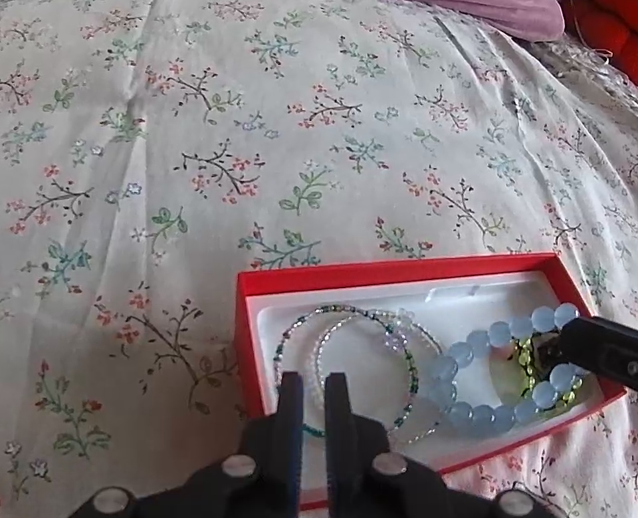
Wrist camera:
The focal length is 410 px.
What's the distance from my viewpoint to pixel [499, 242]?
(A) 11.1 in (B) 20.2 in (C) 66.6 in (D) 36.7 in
(A)
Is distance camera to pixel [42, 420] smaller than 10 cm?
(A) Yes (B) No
(B)
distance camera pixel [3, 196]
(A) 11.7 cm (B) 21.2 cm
(B)
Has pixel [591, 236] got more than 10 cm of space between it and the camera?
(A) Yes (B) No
(A)
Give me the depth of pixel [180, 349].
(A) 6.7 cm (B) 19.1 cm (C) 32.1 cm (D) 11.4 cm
(B)
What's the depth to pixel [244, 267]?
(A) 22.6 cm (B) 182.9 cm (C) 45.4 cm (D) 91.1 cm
(A)
